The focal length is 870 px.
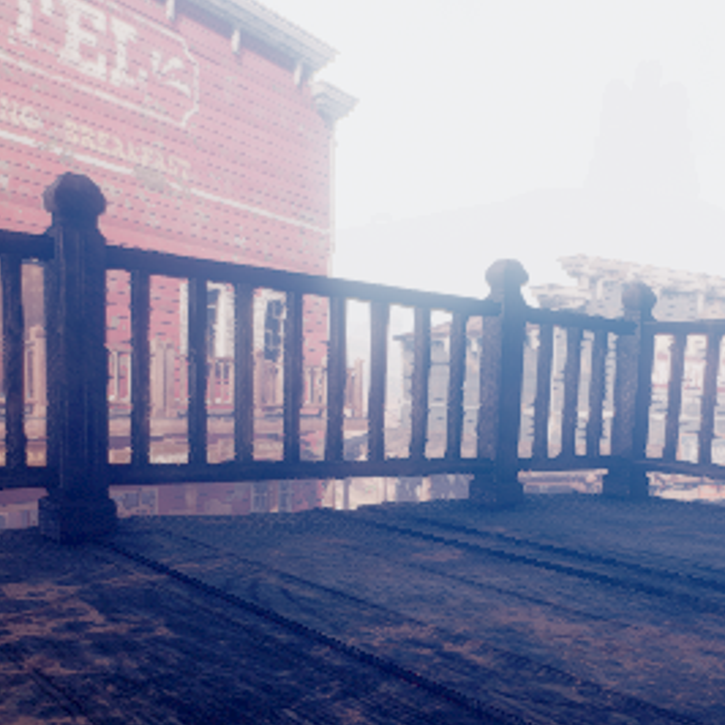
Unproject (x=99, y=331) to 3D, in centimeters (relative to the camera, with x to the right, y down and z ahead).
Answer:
(-82, -7, 295)

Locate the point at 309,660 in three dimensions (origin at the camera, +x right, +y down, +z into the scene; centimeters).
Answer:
(-10, 58, 162)

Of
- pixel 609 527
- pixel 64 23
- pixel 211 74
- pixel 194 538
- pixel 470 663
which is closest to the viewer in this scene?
pixel 470 663

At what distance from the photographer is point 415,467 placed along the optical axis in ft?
12.1

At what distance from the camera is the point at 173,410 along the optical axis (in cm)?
1330

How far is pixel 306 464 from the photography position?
11.2 ft

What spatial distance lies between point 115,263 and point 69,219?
0.59 feet

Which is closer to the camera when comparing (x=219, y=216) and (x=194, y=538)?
(x=194, y=538)

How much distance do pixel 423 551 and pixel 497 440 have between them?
4.11 feet

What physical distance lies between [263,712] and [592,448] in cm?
336

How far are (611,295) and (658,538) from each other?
2037cm

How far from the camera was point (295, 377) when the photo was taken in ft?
11.1

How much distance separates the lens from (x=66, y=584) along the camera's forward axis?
7.28 ft

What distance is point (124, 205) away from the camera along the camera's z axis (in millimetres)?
16744

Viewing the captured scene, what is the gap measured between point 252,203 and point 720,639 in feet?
60.1

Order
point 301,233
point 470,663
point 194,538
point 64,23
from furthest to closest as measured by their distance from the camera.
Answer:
point 301,233 > point 64,23 > point 194,538 > point 470,663

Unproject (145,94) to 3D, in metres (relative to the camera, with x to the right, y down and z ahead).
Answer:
(-3.74, -4.59, 17.26)

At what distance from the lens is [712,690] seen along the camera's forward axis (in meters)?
1.42

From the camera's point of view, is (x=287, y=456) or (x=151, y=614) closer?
(x=151, y=614)

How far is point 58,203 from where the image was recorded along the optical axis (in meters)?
2.91

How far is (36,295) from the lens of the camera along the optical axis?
1807 centimetres

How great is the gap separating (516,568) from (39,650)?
1419 millimetres

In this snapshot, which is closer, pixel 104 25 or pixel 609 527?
pixel 609 527
